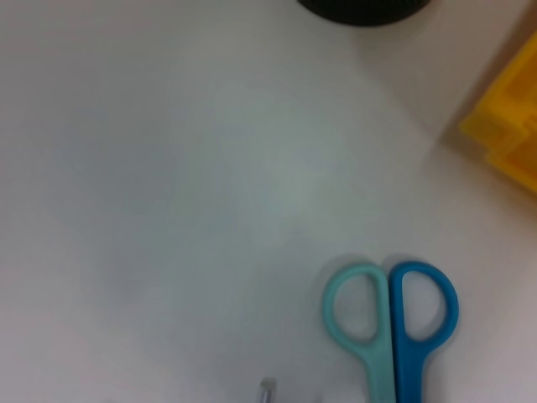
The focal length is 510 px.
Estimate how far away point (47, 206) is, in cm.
20.6
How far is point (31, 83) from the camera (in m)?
0.21
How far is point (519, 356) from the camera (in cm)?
19.7
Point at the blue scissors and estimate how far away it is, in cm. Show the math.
Position in the image: (392, 348)
Opposite edges: (328, 332), (452, 332)
Span in the image = 452 - 328 = 124 px
Physical span ≈ 4.7 cm
Depth = focal length × physical span / span in the image = 510 × 4.7 / 124 = 19.3 cm
